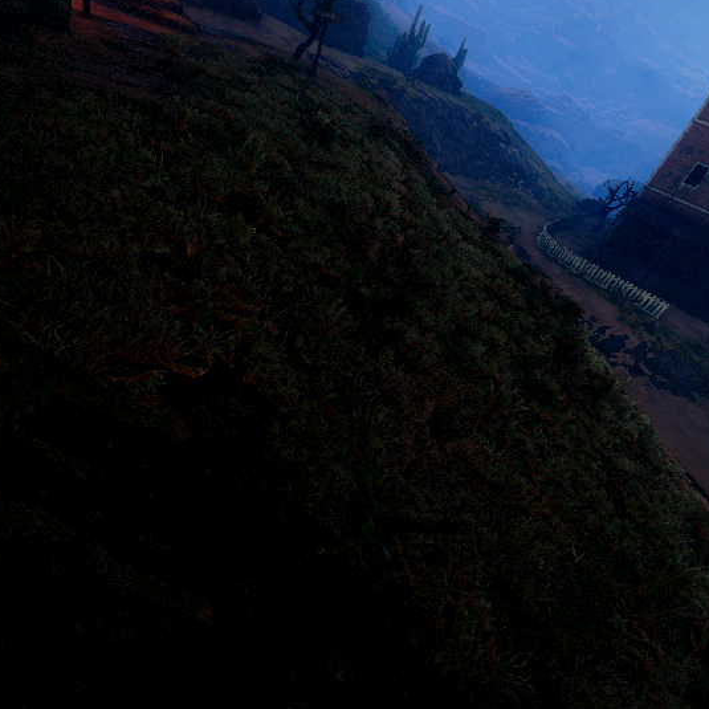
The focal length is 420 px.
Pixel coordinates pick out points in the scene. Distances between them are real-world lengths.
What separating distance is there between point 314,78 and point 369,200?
1191cm

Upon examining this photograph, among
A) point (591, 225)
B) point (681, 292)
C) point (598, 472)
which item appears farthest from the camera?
point (591, 225)

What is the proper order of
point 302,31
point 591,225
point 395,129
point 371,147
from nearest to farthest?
point 371,147
point 395,129
point 302,31
point 591,225

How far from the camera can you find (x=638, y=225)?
27.8 m

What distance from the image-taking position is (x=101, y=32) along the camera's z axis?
8.88m

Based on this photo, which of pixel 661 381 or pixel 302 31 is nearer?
pixel 661 381

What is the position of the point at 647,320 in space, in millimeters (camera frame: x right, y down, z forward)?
(15428, -1874, 22836)

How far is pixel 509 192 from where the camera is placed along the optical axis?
3918 centimetres

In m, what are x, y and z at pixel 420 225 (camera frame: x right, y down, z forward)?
(1.25, -2.44, 7.92)

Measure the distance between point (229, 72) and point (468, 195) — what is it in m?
26.6

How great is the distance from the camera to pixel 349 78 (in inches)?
1248

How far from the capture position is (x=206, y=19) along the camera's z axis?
2014 cm

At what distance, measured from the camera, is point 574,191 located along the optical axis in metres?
64.0

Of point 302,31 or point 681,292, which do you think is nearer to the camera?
point 681,292

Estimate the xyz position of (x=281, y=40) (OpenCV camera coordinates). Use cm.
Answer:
(-460, -1985, 2556)

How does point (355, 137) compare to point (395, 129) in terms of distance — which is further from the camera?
point (395, 129)

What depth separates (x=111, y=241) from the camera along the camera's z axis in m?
2.80

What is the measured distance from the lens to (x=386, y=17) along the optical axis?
64117mm

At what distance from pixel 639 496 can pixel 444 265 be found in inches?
179

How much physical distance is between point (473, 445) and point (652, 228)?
31043 millimetres

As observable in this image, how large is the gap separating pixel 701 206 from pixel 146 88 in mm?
31369

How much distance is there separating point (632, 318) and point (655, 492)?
20.0 meters

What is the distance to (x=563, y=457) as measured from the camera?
18.1 ft
